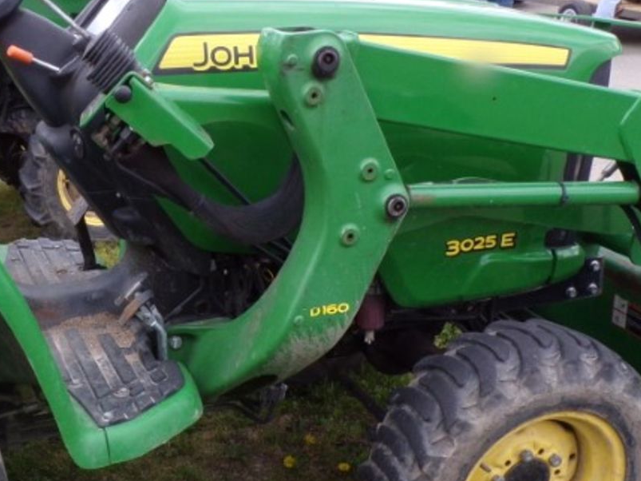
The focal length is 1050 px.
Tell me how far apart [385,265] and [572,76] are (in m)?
0.72

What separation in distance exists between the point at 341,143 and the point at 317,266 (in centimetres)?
27

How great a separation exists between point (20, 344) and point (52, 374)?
9cm

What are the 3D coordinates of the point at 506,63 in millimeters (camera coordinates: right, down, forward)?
(466, -451, 2840)

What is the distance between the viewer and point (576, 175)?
298cm

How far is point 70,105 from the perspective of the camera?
2.40 metres

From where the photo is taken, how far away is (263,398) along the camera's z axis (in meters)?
2.81

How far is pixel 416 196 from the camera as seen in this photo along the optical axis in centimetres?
240

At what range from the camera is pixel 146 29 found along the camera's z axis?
2652 millimetres

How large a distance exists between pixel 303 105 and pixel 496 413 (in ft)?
2.87

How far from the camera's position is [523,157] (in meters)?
2.80

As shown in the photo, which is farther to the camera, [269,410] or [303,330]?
[269,410]

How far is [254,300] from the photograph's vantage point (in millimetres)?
2857

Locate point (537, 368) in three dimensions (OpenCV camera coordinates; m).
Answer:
(0.51, 0.31, 2.59)

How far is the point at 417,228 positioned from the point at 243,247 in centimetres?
44

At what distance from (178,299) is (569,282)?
109cm

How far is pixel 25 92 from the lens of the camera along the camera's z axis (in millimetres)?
2487

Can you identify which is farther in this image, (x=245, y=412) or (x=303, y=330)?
(x=245, y=412)

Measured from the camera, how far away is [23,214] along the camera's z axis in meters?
5.79

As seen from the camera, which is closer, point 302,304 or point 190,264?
point 302,304

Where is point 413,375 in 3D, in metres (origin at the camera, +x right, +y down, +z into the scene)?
(0.25, 0.37, 2.88)
